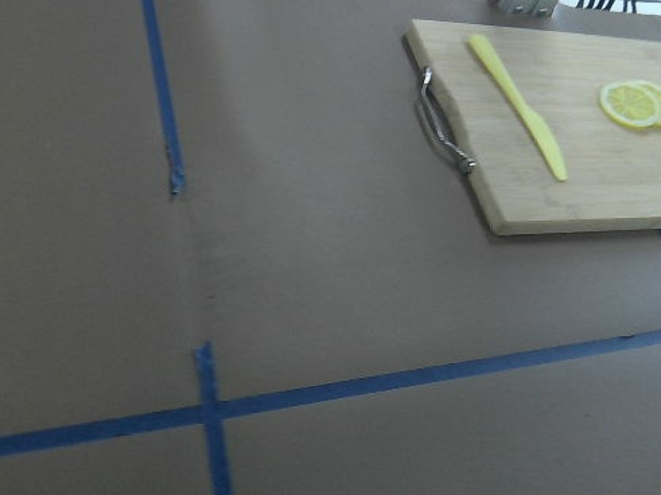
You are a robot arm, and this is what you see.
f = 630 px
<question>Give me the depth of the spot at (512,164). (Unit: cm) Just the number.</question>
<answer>50.3</answer>
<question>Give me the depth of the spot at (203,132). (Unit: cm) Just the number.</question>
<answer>45.6</answer>
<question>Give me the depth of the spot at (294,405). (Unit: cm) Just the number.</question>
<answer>35.8</answer>
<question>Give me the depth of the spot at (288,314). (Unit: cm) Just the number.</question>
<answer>39.1</answer>
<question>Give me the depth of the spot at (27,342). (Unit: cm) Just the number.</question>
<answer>33.7</answer>
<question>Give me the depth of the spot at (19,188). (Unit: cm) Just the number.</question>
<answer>38.8</answer>
